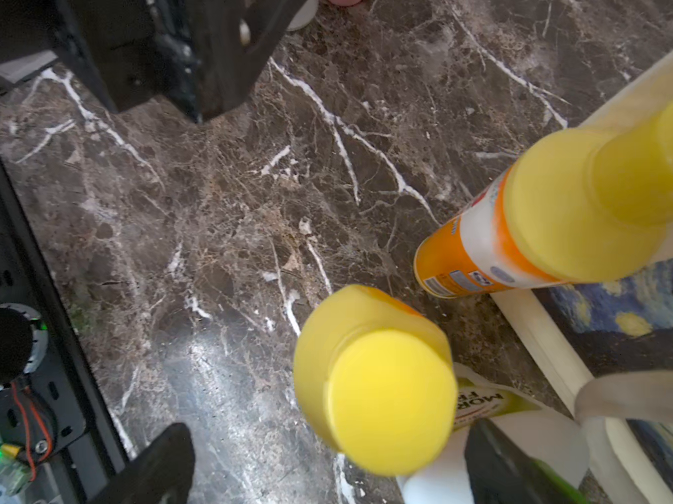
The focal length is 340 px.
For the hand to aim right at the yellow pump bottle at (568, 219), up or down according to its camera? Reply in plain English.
Move the hand up.
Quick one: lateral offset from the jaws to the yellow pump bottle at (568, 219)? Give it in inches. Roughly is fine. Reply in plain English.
It's 3 in right.
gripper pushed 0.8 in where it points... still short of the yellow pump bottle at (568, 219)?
Yes
